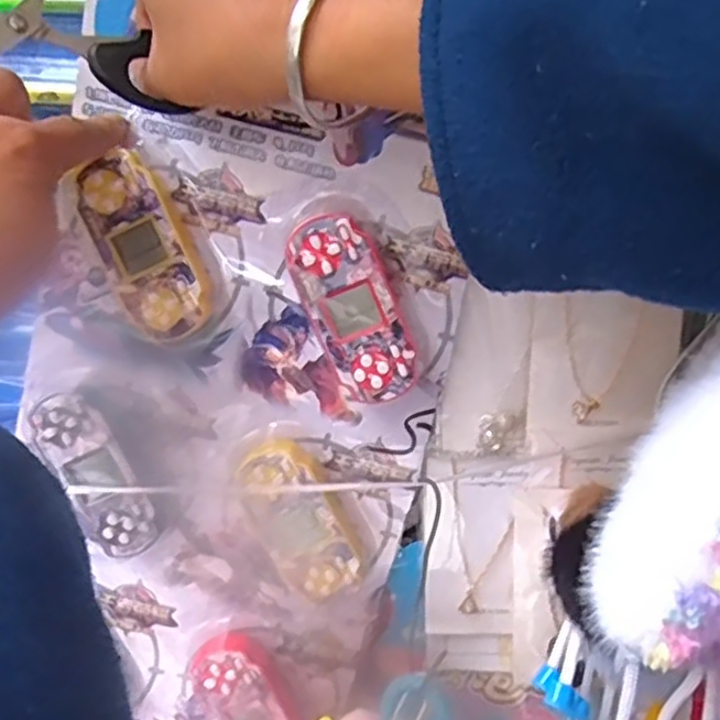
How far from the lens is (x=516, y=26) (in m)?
0.20

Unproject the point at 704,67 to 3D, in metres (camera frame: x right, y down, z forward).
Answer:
(0.082, -0.070, 0.174)

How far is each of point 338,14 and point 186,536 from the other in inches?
10.43

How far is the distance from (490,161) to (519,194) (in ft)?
0.04

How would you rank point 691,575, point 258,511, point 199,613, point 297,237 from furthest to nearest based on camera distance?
point 199,613, point 258,511, point 297,237, point 691,575

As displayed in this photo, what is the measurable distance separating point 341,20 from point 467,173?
0.07 m

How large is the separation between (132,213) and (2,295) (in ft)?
0.33

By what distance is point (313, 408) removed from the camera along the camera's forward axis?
14.12 inches

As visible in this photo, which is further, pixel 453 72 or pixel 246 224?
pixel 246 224

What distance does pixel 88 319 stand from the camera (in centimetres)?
35.8

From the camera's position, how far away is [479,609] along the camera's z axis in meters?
0.39

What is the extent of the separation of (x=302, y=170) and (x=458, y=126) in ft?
0.43

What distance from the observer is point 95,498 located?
1.159 feet

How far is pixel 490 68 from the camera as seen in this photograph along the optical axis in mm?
207

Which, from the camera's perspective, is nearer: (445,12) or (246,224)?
(445,12)

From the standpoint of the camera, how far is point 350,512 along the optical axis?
37.3 cm

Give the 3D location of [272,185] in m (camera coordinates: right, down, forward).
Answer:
(-0.041, -0.081, 0.336)

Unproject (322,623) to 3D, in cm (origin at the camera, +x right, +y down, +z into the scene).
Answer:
(-2.0, 14.2, 39.2)

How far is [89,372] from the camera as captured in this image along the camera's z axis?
0.36m

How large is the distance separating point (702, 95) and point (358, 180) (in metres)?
0.17

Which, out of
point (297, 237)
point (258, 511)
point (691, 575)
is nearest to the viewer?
point (691, 575)

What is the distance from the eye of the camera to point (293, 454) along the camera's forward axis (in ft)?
1.14

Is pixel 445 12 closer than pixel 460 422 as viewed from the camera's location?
Yes
